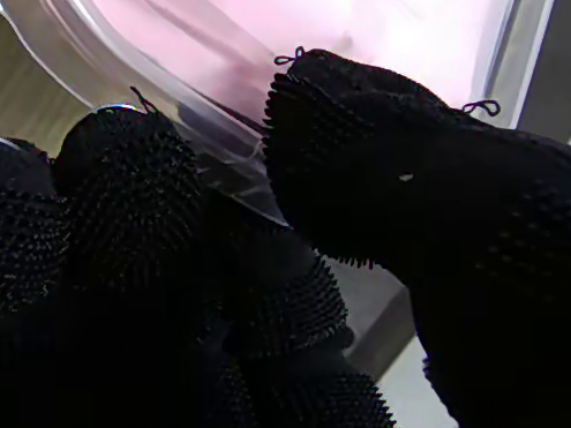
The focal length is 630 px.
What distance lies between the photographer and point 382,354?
0.403m

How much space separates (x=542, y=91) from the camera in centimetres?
38.2

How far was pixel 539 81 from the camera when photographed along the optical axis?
383 millimetres

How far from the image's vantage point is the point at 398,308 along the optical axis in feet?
1.320
